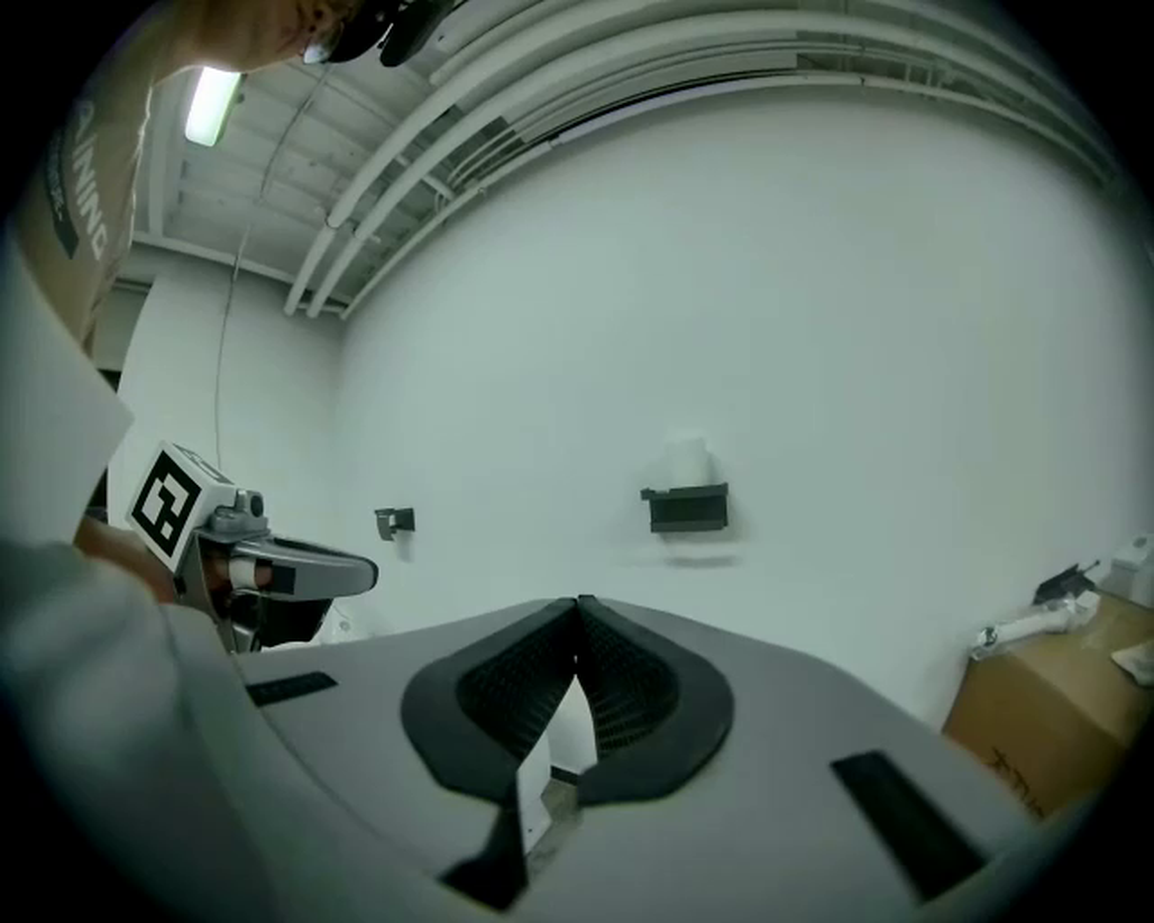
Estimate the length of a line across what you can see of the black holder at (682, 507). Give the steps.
True size ≈ 16.0 cm
Edge pixels: (651, 512), (725, 506)
Size in the image = sqrt((725 - 651)^2 + (512 - 506)^2) = 74 px
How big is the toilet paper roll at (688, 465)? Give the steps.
True size ≈ 8.9 cm
Edge pixels: (686, 438), (690, 485)
Size in the image = sqrt((690 - 686)^2 + (485 - 438)^2) = 47 px
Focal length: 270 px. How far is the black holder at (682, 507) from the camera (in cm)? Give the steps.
Depth = focal length * true size / size in the image = 270 * 16.0 / 74 = 58.4 cm
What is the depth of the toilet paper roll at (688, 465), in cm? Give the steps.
Depth = focal length * true size / size in the image = 270 * 8.9 / 47 = 51.1 cm
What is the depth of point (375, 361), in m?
1.282
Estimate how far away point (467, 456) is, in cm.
86.6
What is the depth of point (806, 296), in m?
0.453
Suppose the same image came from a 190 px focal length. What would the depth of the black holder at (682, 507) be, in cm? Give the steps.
Depth = focal length * true size / size in the image = 190 * 16.0 / 74 = 41.1 cm
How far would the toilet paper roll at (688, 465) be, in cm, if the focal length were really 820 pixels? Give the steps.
Depth = focal length * true size / size in the image = 820 * 8.9 / 47 = 155.3 cm
